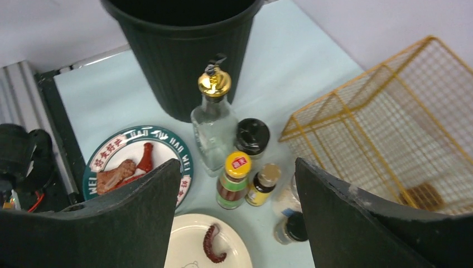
Operator: Stretching a string straight from the camera to each, which of the gold pourer or the black-lidded jar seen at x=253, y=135 needs more string?
Robot: the black-lidded jar
Operator: If the black-lidded jar and the gold pourer were towed in a line straight toward the camera, would the black-lidded jar be in front?
Robot: no
